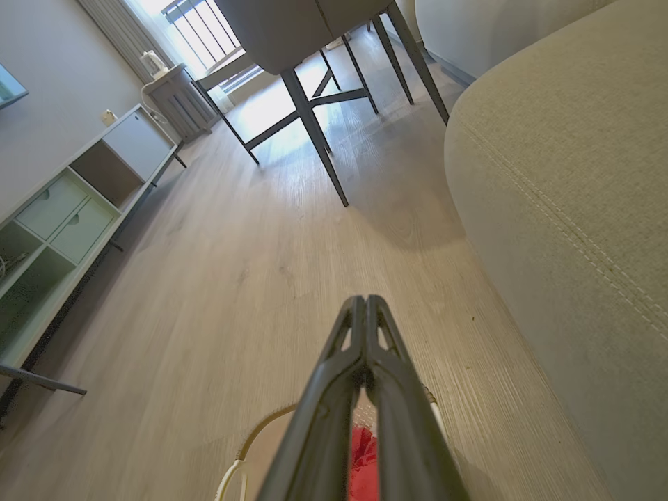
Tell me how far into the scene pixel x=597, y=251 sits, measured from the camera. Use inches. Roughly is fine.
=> 8 inches
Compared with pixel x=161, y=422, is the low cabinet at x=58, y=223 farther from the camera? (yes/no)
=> Yes
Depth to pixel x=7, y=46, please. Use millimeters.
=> 2326 millimeters
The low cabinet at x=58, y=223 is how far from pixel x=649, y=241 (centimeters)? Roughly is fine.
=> 203 centimeters
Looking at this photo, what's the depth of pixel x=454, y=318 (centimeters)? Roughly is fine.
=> 62 centimeters
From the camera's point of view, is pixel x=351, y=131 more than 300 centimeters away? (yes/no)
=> No
